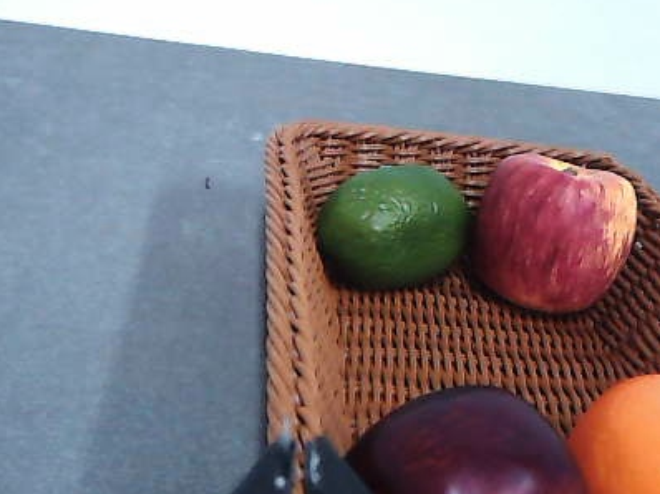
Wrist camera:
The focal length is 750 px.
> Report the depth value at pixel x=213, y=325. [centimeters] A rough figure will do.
About 34 centimeters
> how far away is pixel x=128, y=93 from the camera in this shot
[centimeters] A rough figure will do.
About 58 centimeters
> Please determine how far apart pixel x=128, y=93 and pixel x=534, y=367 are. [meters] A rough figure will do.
About 0.39 meters
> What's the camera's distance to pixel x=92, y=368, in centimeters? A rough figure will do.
About 31 centimeters
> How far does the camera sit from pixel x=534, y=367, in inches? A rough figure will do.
About 13 inches
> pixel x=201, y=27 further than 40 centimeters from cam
Yes
